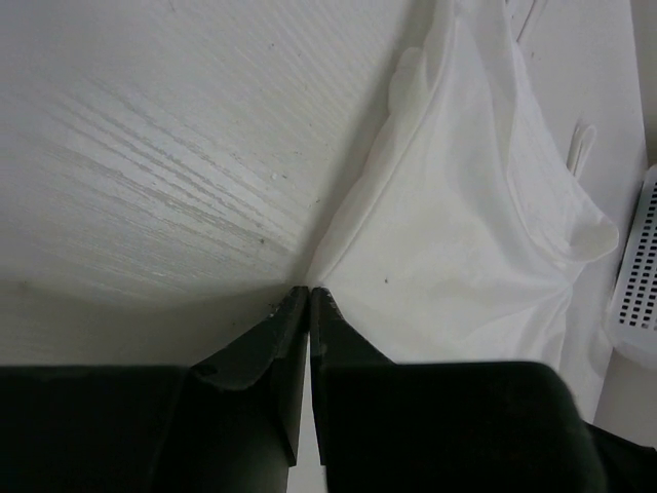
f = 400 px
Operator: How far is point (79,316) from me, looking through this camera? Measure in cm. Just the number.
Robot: 10.2
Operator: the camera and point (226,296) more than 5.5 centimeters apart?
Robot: Yes.
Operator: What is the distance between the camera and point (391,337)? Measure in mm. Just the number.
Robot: 198
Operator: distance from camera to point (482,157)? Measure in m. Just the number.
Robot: 0.223
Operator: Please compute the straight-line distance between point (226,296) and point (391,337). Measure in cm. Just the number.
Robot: 9.8
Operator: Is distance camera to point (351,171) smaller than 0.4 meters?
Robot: Yes.
